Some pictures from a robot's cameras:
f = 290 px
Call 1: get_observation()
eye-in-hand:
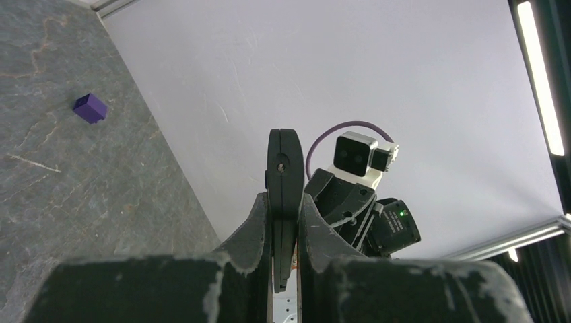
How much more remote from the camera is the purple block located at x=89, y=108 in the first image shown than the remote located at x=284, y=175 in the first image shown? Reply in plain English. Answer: Just about 39.6 cm.
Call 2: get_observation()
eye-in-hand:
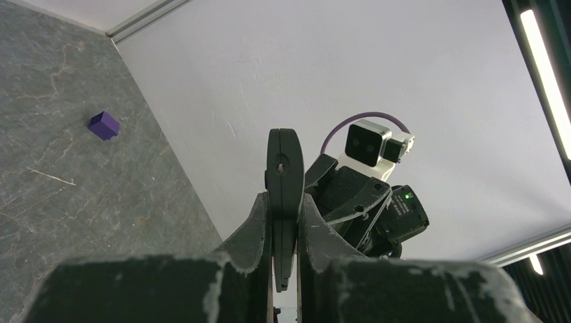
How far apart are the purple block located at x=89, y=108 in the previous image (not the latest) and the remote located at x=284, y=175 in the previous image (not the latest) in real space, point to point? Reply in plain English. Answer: My estimate is 53.8 cm.
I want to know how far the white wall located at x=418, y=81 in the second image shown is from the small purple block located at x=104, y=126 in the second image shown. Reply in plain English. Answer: Estimated: 73.3 cm.
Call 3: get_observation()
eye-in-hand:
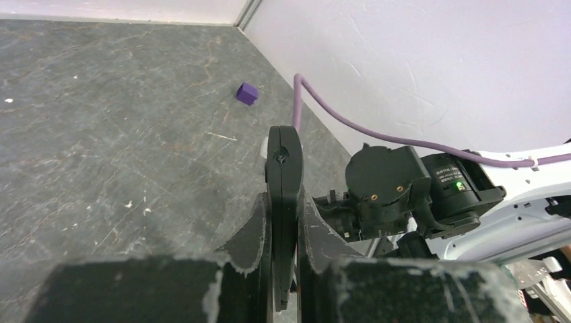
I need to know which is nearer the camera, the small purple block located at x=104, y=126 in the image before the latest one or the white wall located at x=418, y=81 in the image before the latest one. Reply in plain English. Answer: The small purple block, it seems.
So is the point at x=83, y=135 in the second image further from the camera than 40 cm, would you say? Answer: Yes.
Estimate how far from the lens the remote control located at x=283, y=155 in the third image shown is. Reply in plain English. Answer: The camera is 11.2 cm from the remote control located at x=283, y=155 in the third image shown.
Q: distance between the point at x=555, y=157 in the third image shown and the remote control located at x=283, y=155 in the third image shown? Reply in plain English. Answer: 36.4 cm or so.
